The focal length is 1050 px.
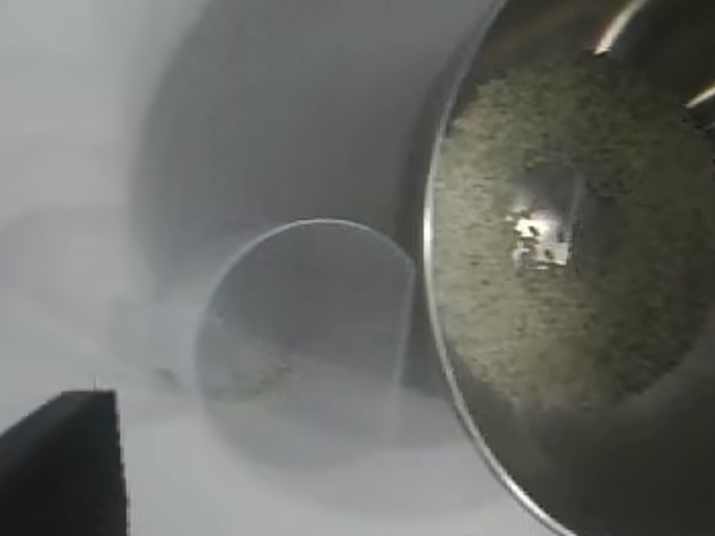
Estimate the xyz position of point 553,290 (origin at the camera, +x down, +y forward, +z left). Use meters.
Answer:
(0.009, 0.427, -0.080)

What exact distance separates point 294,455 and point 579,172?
160 millimetres

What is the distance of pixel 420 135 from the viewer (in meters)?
0.398

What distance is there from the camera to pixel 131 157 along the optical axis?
364 millimetres

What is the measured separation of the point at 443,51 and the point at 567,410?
151 millimetres

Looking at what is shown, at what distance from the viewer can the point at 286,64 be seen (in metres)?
0.382

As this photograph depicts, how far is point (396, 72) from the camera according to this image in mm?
398

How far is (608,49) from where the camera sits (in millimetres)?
415

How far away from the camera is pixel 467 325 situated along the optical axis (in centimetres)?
41.5

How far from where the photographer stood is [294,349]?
1.281ft

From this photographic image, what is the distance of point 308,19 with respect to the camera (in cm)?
38.4

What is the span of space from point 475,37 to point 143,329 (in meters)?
0.150

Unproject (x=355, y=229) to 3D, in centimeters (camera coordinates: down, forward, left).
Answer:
(-1.5, 39.7, 0.1)

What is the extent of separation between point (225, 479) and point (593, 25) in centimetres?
22.0

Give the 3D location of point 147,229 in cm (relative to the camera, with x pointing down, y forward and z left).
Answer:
(-1.3, 36.6, 7.0)

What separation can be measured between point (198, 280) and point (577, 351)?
160 mm

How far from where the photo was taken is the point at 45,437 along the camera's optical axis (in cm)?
11.0

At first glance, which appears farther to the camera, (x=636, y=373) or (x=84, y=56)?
(x=636, y=373)

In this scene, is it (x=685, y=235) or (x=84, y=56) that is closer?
(x=84, y=56)

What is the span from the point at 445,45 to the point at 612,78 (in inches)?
2.83
